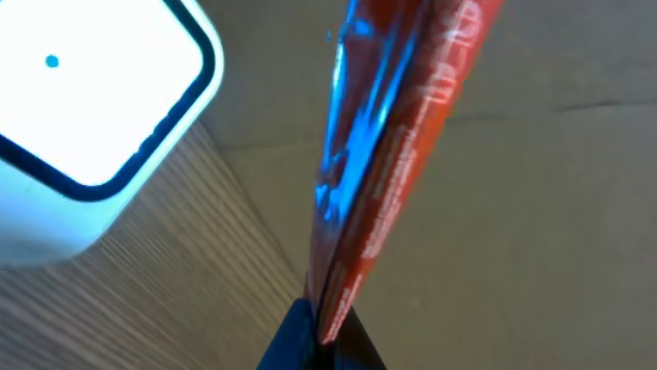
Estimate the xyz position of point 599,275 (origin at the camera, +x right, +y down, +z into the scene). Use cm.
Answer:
(18.7, 6.2, 26.7)

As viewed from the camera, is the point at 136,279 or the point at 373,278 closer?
the point at 136,279

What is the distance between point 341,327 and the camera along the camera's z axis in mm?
76

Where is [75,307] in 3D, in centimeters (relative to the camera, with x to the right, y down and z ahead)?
(-12.9, 6.2, 19.6)

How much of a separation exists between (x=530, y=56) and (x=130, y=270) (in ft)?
0.80

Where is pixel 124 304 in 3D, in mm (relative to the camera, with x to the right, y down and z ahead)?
(-116, 68, 219)

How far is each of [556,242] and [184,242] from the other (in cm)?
25.0

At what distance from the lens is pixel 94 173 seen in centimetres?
14.1

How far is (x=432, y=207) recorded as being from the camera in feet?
0.90

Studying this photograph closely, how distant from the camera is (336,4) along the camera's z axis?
0.653ft

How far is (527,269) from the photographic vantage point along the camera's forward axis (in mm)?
286

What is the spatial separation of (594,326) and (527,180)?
16.0 centimetres

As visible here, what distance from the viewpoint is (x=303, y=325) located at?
0.256 feet

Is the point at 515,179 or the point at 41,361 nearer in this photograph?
the point at 41,361

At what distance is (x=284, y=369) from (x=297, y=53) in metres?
0.20

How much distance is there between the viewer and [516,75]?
194mm

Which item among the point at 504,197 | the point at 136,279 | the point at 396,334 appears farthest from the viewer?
the point at 396,334

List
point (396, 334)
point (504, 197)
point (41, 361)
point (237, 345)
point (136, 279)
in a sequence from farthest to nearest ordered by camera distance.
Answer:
1. point (396, 334)
2. point (237, 345)
3. point (504, 197)
4. point (136, 279)
5. point (41, 361)

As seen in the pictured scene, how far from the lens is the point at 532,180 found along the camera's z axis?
233mm

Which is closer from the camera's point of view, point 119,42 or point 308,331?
point 308,331

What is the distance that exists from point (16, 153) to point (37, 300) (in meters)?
0.10

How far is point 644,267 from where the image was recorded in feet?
0.82

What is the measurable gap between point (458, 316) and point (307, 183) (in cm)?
19.3
